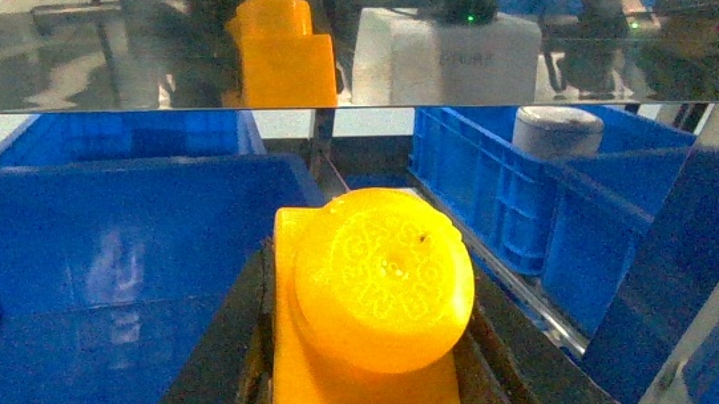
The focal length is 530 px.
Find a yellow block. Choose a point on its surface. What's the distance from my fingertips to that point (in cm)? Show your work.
Where the fingertips would meet: at (352, 272), depth ≈ 10.0 cm
Yellow block: at (375, 275), depth ≈ 7.1 cm
Forward = object depth − fingertip depth = 7.1 − 10.0 = -2.9 cm
Right of the fingertips ≈ 0.1 cm
Down from the fingertips ≈ -0.6 cm
Straight-line distance = √(forward² + right² + down²) = √((-2.9)² + 0.1² + (-0.6)²) = 3.0 cm
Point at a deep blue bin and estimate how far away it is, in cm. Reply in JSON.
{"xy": [3, 359], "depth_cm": 51.8}
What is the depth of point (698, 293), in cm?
22.7
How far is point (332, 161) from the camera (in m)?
1.099
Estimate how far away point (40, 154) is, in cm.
77.4
